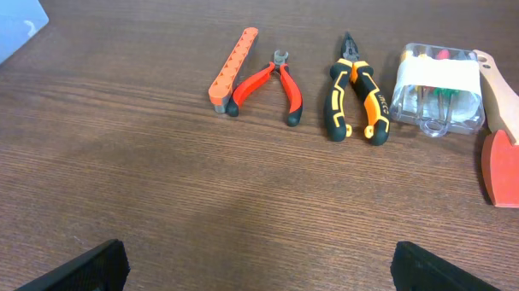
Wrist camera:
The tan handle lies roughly 11.0 inches from the fingertips.
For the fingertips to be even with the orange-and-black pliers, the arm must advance 8.7 inches.
